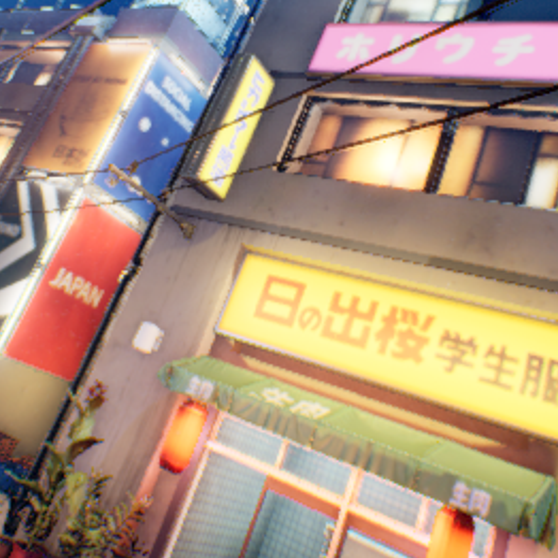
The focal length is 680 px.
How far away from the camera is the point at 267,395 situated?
968 centimetres

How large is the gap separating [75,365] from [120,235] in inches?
141

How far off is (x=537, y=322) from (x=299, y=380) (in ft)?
11.1

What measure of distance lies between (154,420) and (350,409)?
3151 mm

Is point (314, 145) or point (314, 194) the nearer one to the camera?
point (314, 194)

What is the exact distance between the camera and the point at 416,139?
11.2 meters

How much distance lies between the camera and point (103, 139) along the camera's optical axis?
699 inches

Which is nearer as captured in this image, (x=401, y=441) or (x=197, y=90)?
(x=401, y=441)

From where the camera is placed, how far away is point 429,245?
384 inches

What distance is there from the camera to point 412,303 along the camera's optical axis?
970 cm

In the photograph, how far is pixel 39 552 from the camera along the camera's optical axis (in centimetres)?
1020

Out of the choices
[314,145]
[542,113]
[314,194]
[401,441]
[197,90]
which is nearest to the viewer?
[401,441]

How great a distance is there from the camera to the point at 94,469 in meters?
10.9

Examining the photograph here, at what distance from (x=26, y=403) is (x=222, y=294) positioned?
908cm

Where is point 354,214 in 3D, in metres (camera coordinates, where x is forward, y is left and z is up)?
(10.47, -1.16, 1.04)

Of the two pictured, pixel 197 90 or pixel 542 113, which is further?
pixel 197 90

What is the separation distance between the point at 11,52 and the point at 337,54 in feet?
53.0

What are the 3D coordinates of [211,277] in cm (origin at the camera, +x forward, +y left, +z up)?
(1126, 110, 9)

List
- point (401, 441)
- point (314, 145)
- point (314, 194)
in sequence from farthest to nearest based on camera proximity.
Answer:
1. point (314, 145)
2. point (314, 194)
3. point (401, 441)

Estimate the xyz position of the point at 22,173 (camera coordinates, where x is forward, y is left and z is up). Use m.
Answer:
(19.06, 7.30, 3.05)

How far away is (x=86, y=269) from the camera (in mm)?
18299

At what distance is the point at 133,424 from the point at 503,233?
6.16 meters

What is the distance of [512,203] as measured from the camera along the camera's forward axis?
33.0 feet
